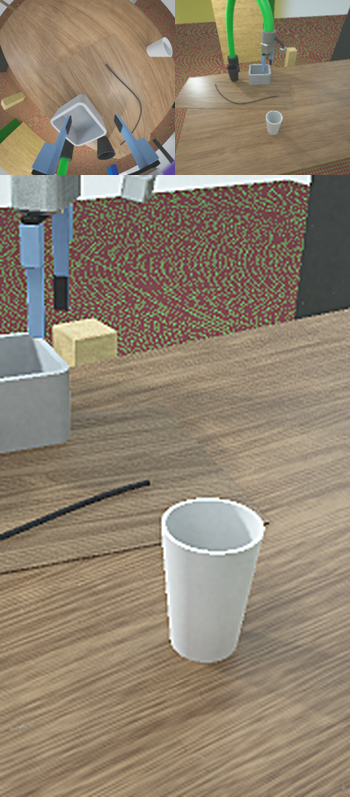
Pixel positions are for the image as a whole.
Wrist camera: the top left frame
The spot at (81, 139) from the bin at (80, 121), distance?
approximately 7.3 cm

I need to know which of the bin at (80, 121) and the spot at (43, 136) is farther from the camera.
the spot at (43, 136)

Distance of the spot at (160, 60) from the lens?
approximately 24.3 cm

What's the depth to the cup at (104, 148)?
approximately 22.4 cm

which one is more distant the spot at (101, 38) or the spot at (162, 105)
the spot at (162, 105)

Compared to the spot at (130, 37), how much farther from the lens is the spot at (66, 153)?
approximately 10.8 cm

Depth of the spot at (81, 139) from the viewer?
approximately 23.6 cm

